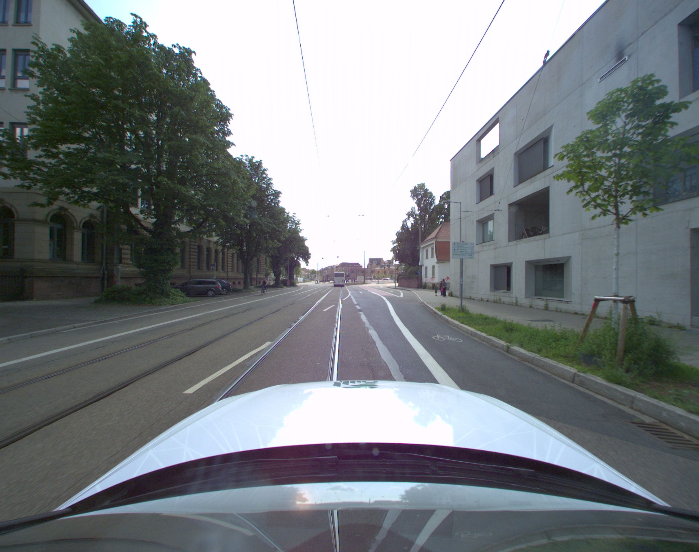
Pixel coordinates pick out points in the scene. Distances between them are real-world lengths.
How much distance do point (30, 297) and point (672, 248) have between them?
97.0 ft

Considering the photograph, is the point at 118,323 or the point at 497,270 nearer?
the point at 118,323

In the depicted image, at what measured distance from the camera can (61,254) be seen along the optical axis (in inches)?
719

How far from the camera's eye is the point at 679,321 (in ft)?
28.0

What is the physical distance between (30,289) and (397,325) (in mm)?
20929

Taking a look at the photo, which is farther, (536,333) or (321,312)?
(321,312)

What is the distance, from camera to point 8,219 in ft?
55.0

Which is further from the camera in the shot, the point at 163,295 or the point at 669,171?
the point at 163,295

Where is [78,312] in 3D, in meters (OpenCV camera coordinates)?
(-12.31, 1.62, 12.55)

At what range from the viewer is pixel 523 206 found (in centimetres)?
1761

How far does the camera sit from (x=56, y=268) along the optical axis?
17.1 meters

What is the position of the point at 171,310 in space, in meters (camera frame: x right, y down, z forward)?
(-9.06, 1.73, 14.00)

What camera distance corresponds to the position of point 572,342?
17.6ft

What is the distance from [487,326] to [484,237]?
15364mm

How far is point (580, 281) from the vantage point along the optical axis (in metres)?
12.2

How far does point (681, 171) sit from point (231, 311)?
14.3 meters

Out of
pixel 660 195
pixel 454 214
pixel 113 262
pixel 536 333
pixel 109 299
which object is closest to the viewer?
pixel 536 333

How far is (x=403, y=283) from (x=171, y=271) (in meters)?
50.8

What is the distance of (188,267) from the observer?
3056 cm

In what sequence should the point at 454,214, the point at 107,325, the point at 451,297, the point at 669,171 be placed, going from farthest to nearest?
the point at 454,214 > the point at 451,297 > the point at 107,325 > the point at 669,171

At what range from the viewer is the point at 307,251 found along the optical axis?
59.9 m

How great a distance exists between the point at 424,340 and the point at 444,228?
4088 cm

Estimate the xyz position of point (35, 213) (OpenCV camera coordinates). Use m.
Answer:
(-18.26, -3.59, 16.12)
